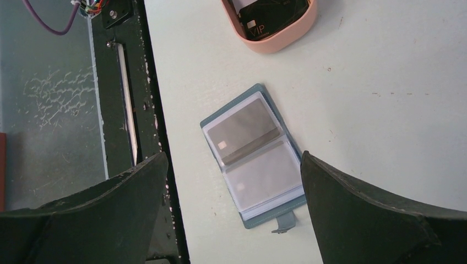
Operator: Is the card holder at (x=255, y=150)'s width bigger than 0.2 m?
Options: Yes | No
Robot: No
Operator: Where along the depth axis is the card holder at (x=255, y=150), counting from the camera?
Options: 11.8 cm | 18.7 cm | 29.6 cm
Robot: 29.6 cm
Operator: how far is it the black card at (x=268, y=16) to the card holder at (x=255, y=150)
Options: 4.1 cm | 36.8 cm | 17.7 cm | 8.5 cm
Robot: 17.7 cm
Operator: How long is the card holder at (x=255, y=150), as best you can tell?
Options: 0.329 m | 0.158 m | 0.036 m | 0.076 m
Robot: 0.158 m
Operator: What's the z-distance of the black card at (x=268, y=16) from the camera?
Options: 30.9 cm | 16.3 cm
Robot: 30.9 cm
